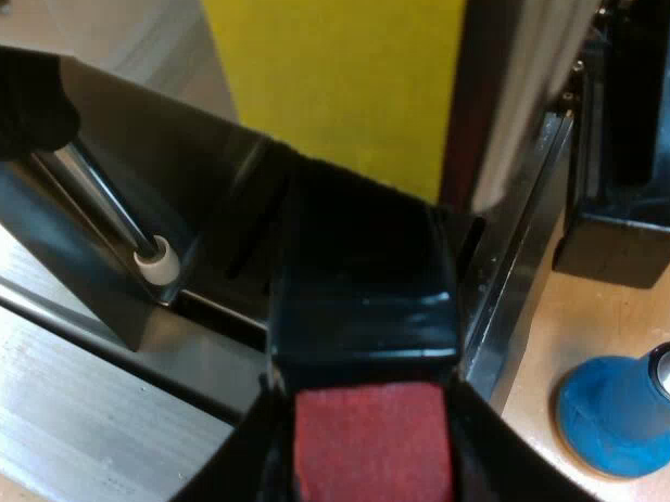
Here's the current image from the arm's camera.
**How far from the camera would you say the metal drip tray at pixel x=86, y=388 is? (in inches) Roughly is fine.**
10

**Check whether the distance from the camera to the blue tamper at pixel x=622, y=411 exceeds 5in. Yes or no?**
yes

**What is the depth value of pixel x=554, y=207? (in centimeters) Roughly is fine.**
27

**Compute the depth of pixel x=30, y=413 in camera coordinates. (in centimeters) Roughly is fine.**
24

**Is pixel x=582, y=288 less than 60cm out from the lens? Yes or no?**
yes

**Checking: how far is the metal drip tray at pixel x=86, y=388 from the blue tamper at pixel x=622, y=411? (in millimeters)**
202

